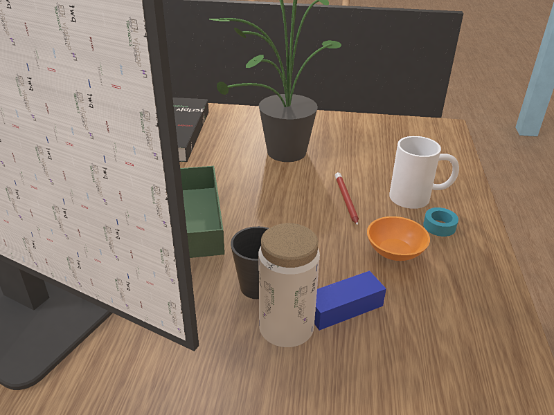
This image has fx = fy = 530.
1. The jar @ column 288, row 284 nearer to the lens than the marker @ column 347, row 198? Return a boolean.
true
2. Say which is more distant from the camera: the block @ column 347, row 299 or pixel column 539, row 233.
pixel column 539, row 233
3. the camera and pixel column 26, row 308 less than 900 millimeters apart? Return a boolean.
true
4. How far is pixel column 330, row 364 from me, looking through this camera, in mm? Digits only.
619
5. I'd like the distance from the camera to pixel column 514, row 272. I need it in mm. Digits only.
751
